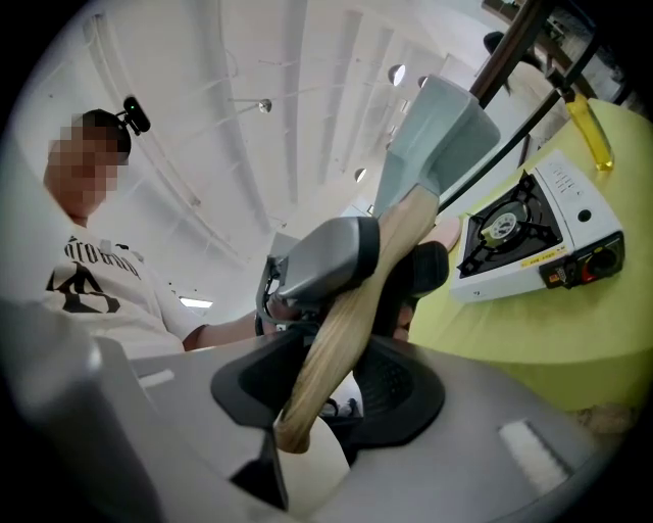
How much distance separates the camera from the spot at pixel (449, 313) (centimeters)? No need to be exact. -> 33 centimeters
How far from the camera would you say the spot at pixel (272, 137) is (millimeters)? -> 2757 millimeters
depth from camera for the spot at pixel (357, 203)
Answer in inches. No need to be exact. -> 225 inches
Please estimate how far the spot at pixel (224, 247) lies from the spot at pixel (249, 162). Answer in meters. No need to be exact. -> 1.95 meters
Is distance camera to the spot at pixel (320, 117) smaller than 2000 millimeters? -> no
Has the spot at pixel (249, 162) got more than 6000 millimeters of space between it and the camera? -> no
